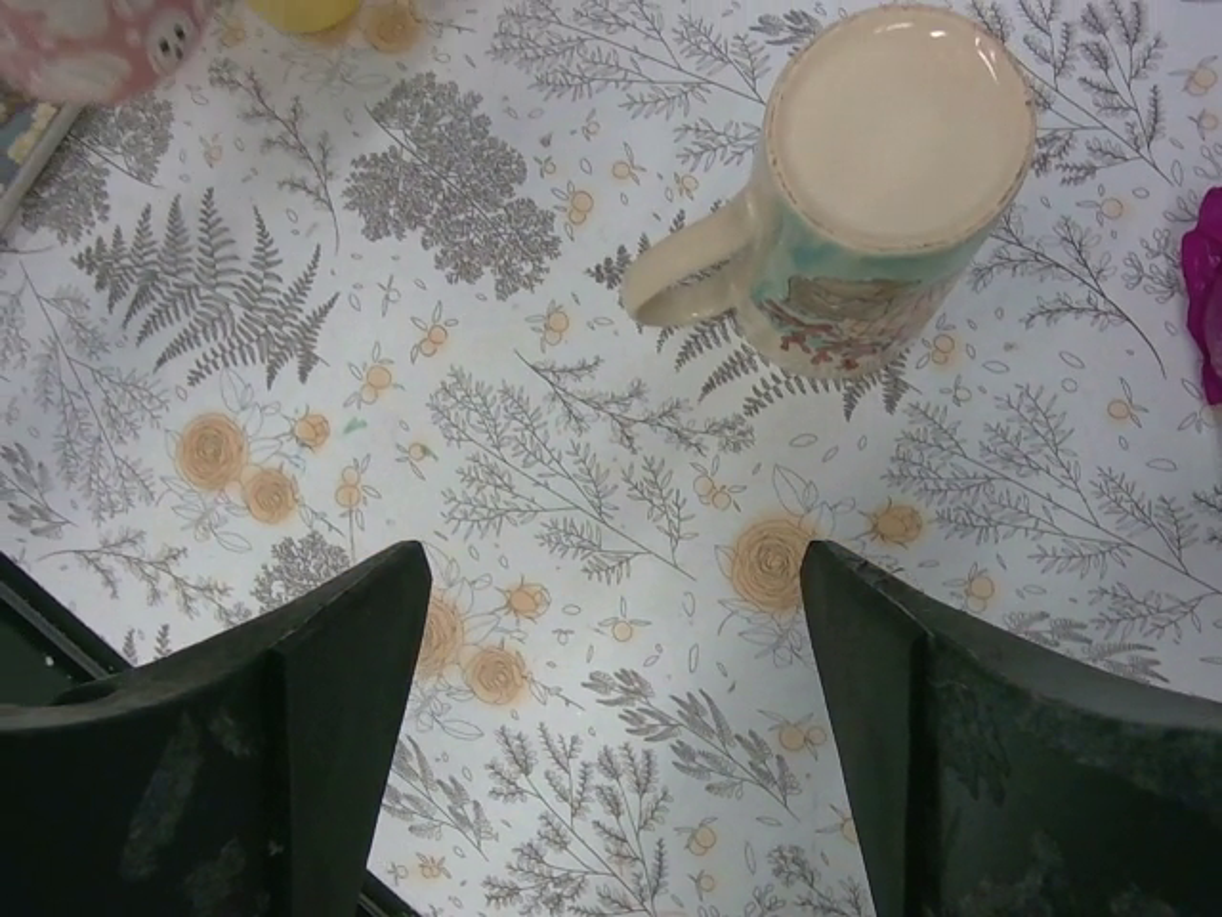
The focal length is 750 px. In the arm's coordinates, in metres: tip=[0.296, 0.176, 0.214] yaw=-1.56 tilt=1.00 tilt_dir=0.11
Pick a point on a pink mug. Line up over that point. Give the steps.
Pink mug: at (86, 52)
Where the gripper would land: (681, 562)
Offset right in the image ≈ -0.181 m
Offset up in the image ≈ 0.167 m
Image right, in the arm's axes = (cos(yaw), sin(yaw)) = (cos(-1.56), sin(-1.56)) = (0.011, -1.000)
Image up, in the arm's axes = (-sin(yaw), cos(yaw)) = (1.000, 0.011)
Move = offset right · image right + offset up · image up = -0.181 · (0.011, -1.000) + 0.167 · (1.000, 0.011) = (0.165, 0.183) m
New position = tip + move = (0.296, 0.176) + (0.165, 0.183) = (0.461, 0.359) m
Distance to move = √(0.165² + 0.183²) = 0.246 m
Lined up to begin with (within 0.02 m)? 0.246 ≥ 0.02, so no
